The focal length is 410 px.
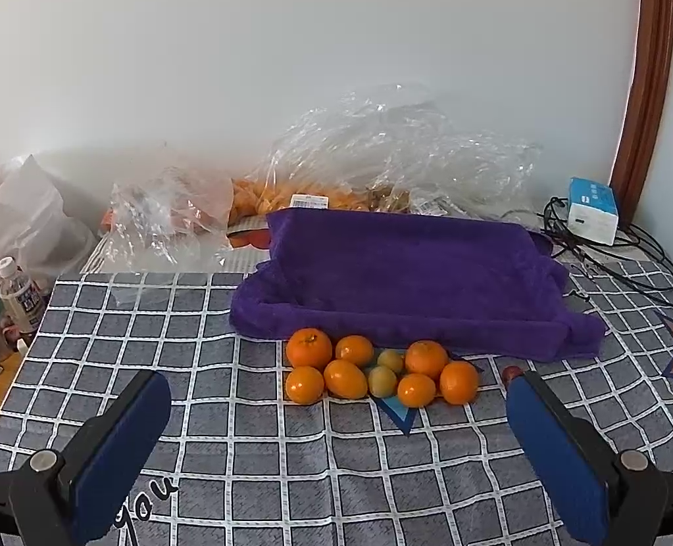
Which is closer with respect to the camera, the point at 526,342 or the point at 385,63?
the point at 526,342

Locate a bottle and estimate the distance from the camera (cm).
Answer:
(20, 292), 45.0 cm

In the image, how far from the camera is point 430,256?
524 mm

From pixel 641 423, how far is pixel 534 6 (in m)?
0.63

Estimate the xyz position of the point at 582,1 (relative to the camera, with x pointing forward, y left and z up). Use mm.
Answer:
(494, -435, 474)

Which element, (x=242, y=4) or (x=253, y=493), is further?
(x=242, y=4)

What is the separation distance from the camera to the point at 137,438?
8.5 cm

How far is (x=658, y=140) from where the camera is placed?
56.9cm

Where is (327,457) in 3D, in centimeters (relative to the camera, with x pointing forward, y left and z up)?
(29.6, 0.7, -14.6)

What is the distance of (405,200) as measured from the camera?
1.887 feet

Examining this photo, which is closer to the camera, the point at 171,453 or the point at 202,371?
the point at 171,453

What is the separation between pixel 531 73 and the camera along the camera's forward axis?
577mm

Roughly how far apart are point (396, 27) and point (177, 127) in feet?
1.27

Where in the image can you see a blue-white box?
[593, 210]

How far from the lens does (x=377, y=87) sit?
1.929 ft

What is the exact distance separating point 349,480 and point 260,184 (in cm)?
45.2

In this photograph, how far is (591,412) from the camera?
32.5 centimetres

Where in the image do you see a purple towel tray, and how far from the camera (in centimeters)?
(412, 276), 48.9 centimeters

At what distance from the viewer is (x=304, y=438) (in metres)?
0.32

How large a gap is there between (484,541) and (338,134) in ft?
1.81
